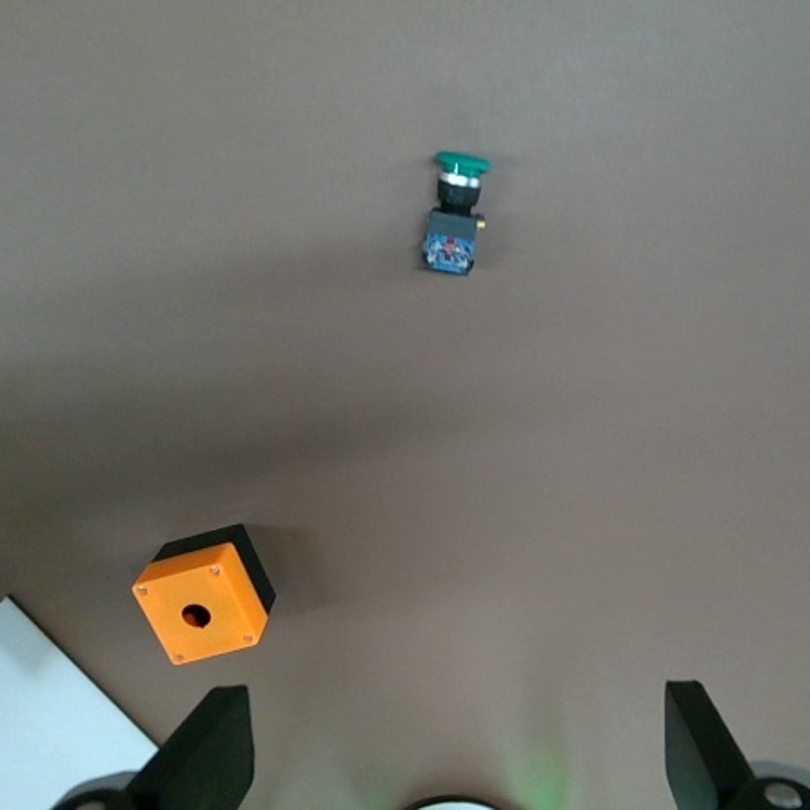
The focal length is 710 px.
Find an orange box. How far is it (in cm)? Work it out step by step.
Position in the image: (204, 594)
Endpoints: (179, 540), (230, 651)
Size in the image = √((230 - 179)² + (651 - 540)²) = 122 px
Physical size ≈ 10.0 cm
Distance from the camera = focal length · physical size / size in the image = 710 · 10.0 / 122 = 58.2 cm
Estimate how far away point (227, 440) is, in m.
0.557
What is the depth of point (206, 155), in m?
0.480
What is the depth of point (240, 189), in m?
0.490
